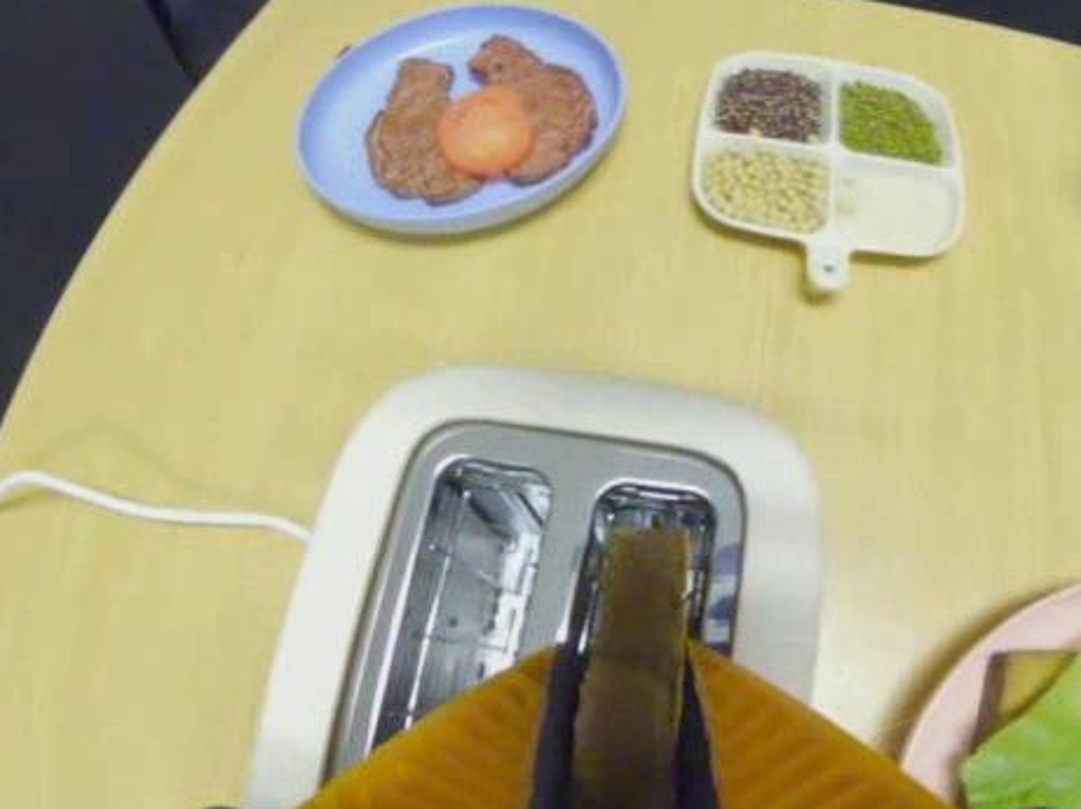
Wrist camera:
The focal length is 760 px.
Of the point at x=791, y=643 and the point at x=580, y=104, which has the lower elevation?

The point at x=580, y=104

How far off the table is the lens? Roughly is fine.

About 33 centimeters

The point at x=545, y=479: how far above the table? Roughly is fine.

About 16 centimeters

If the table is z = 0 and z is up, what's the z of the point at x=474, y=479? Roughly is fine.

About 15 centimeters

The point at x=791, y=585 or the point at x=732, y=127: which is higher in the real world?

The point at x=791, y=585

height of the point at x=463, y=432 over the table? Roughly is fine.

About 16 centimeters

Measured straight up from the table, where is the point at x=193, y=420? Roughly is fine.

About 0 centimeters

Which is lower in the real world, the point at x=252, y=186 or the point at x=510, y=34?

The point at x=252, y=186

